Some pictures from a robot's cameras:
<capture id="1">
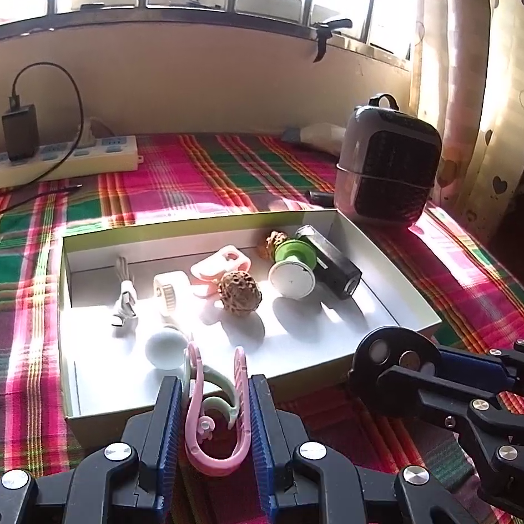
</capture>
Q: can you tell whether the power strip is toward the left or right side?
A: Left.
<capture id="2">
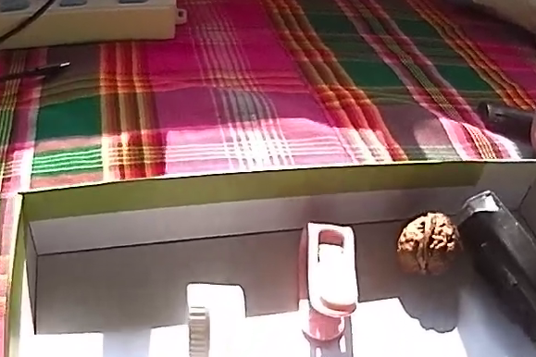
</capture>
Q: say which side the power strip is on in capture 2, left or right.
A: Left.
